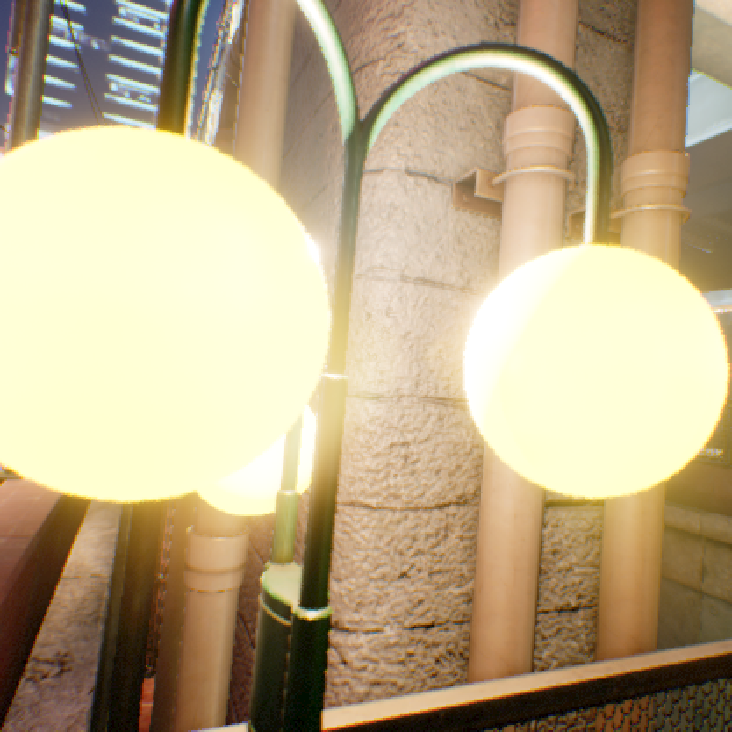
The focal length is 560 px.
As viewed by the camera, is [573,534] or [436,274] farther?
[573,534]

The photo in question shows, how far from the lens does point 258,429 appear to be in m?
0.41

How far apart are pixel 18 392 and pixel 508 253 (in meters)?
1.60

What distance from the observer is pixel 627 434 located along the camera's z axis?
1.63 feet

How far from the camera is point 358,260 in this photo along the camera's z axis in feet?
6.58

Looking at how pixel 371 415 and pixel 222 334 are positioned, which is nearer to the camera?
pixel 222 334

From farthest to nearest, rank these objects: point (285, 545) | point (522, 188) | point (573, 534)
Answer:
point (573, 534) → point (522, 188) → point (285, 545)

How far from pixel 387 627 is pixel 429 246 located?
1323mm

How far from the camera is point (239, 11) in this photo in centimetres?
1401

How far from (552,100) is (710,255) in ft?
84.5

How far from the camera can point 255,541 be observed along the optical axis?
2.80m

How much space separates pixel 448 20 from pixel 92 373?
2151 mm

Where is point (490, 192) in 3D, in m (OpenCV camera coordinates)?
(0.43, -0.59, 1.86)

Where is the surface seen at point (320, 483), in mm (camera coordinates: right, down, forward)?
(-55, 151, 735)

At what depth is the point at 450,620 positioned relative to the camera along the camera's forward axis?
2.00 m

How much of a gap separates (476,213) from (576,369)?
5.42ft

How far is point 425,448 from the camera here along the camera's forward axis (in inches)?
77.7

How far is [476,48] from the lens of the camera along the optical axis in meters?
0.69

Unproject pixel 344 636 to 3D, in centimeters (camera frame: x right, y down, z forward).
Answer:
(-6, 91, 192)

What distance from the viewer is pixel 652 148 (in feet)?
6.31

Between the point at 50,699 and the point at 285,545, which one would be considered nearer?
the point at 285,545

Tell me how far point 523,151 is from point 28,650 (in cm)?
382

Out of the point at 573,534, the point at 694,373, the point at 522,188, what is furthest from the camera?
the point at 573,534
